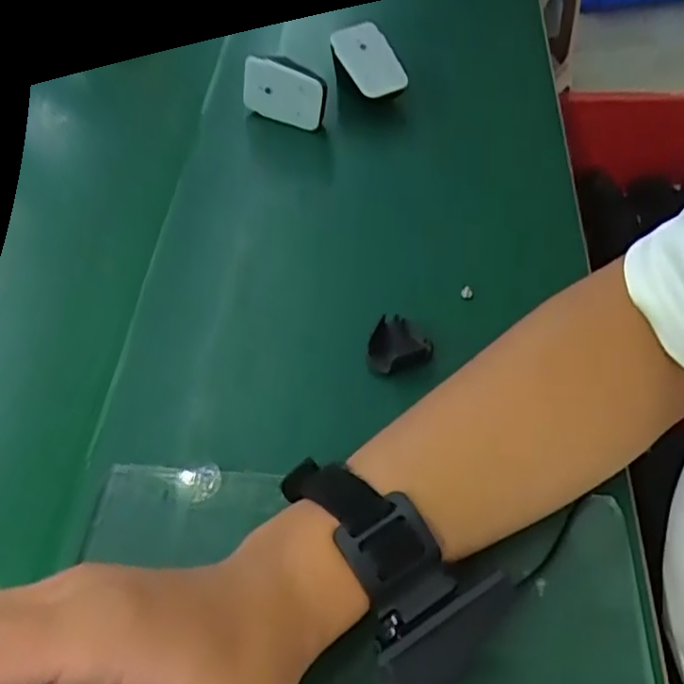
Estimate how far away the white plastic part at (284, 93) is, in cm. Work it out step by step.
Endpoints: (243, 93), (326, 93)
Physical size ~ 6.7 cm
Size in the image = 326 - 243 = 83 px
Focal length ~ 650 px
Depth = focal length * physical size / size in the image = 650 * 6.7 / 83 = 52.5 cm
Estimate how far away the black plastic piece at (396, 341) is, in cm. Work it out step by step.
Endpoints: (366, 348), (433, 348)
Physical size ~ 4.1 cm
Size in the image = 433 - 366 = 67 px
Depth = focal length * physical size / size in the image = 650 * 4.1 / 67 = 39.8 cm
